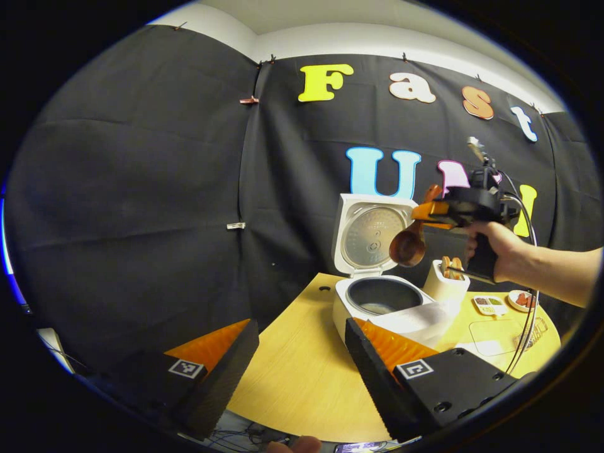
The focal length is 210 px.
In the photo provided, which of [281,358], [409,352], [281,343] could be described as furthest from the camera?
[281,343]

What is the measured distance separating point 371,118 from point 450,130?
0.39 m

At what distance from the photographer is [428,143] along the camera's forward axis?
70.0cm

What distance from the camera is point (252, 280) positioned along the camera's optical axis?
97.9 cm

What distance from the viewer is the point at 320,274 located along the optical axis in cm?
92.5

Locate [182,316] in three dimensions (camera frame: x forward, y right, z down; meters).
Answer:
(0.624, -0.479, 0.406)

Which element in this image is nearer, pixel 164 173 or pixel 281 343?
pixel 281 343

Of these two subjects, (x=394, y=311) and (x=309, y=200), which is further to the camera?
(x=309, y=200)

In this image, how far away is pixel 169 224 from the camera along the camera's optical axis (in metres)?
0.59

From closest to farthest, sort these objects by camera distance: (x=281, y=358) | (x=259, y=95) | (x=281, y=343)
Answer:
(x=281, y=358)
(x=281, y=343)
(x=259, y=95)

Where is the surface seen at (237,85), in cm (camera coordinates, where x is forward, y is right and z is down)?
(74.3, -32.2, -81.0)

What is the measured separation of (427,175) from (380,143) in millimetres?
260

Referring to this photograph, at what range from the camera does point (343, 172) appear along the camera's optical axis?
849mm

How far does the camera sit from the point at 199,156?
668 millimetres

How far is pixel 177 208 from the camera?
0.62 metres

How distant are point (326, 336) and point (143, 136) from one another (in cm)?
88.0

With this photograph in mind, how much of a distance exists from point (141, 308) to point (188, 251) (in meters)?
0.32

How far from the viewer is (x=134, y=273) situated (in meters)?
0.46

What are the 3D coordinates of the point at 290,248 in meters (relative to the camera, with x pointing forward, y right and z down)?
(0.972, -0.057, 0.120)

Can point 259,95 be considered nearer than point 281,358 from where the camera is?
No

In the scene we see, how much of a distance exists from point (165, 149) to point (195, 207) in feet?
0.92

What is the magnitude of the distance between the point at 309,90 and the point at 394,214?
2.749 feet

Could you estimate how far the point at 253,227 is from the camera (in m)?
0.97
